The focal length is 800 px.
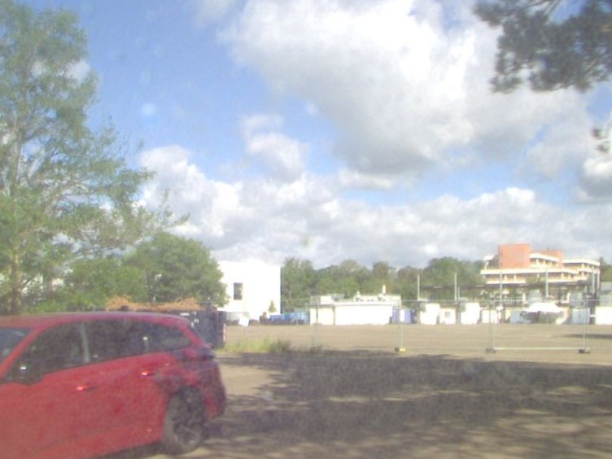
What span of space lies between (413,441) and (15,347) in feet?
14.0

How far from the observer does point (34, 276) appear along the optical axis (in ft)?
72.2

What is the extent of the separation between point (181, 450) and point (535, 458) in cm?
345

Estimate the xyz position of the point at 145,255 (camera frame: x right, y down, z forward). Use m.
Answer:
(-4.21, 0.67, 20.61)

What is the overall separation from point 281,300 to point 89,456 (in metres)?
27.7

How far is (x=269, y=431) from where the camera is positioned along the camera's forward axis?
923 cm

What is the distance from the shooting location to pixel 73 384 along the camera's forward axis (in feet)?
21.8

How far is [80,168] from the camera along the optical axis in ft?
71.9

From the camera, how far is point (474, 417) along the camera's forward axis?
10.0 meters

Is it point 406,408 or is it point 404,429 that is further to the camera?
point 406,408

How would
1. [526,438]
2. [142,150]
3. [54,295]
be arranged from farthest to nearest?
[142,150] → [54,295] → [526,438]

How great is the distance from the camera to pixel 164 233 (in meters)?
20.2

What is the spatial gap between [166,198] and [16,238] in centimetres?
524

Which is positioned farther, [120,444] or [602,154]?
[602,154]

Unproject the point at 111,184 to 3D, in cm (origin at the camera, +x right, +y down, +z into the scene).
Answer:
(-568, -125, 2301)

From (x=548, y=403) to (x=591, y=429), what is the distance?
2182 mm

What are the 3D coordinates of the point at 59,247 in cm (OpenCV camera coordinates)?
(-661, 46, 2101)

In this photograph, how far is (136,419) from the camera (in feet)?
23.9

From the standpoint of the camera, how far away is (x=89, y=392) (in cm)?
679

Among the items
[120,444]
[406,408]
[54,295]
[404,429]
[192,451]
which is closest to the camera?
[120,444]

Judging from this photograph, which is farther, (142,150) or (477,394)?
(142,150)

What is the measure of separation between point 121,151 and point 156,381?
59.0 feet

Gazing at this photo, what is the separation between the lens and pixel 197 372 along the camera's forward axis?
814 cm
